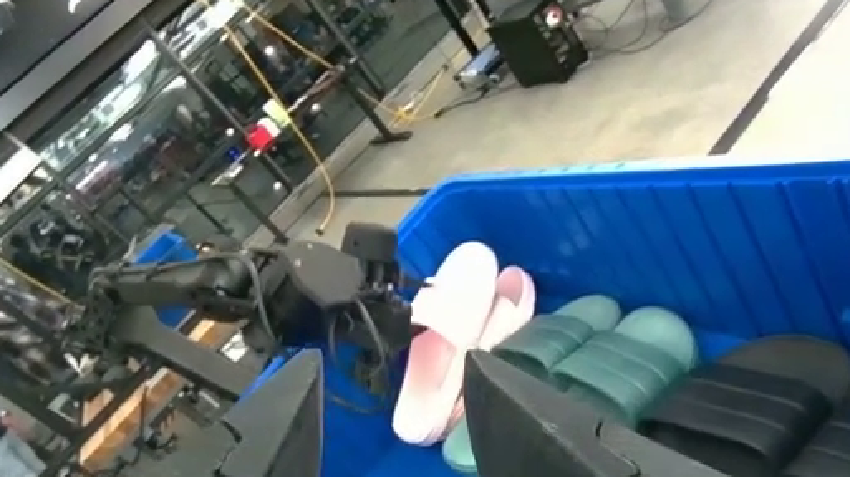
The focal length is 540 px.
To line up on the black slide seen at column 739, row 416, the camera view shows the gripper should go down.
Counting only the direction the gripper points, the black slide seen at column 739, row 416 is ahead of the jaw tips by 0.229 meters.
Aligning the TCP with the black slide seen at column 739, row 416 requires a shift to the right.
